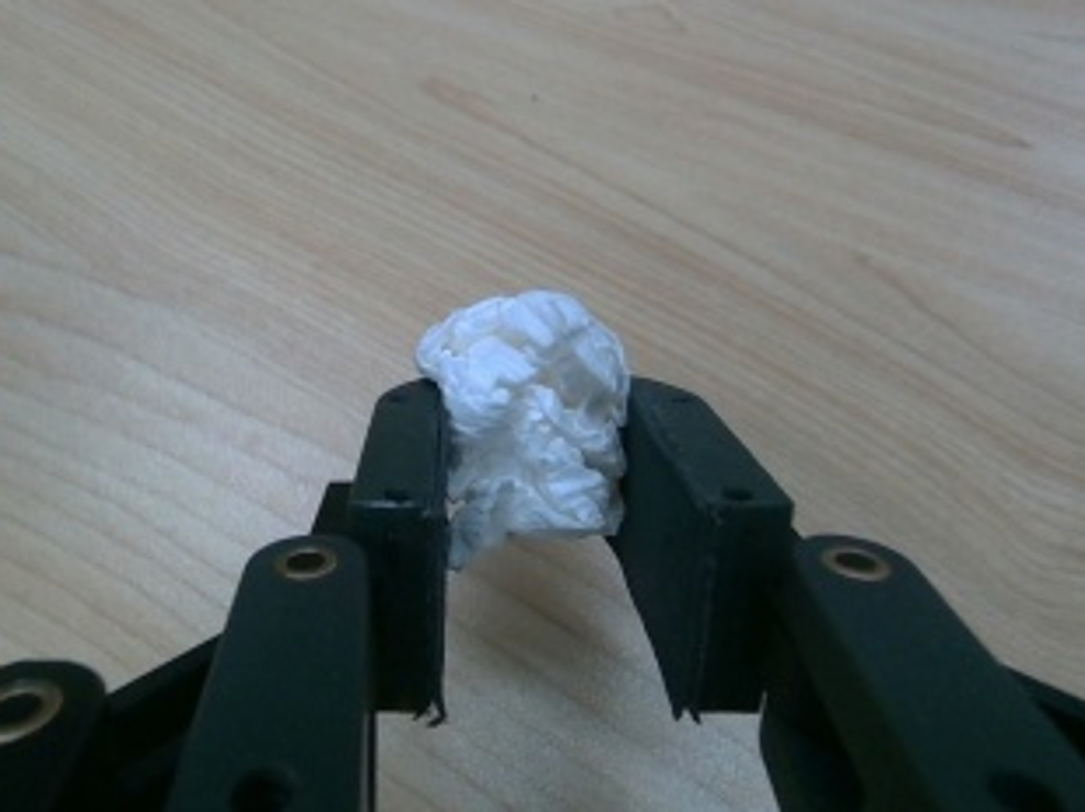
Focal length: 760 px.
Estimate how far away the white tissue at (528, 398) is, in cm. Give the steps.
Actual span ~ 3.1 cm
Endpoints: (511, 299), (551, 533)
Span in pixels = sqrt((551 - 511)**2 + (533 - 299)**2) = 237 px
Depth = focal length * actual span / span in pixels = 760 * 3.1 / 237 = 9.9 cm
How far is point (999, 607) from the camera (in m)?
0.13
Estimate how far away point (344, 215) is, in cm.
17.9
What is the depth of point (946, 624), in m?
0.06
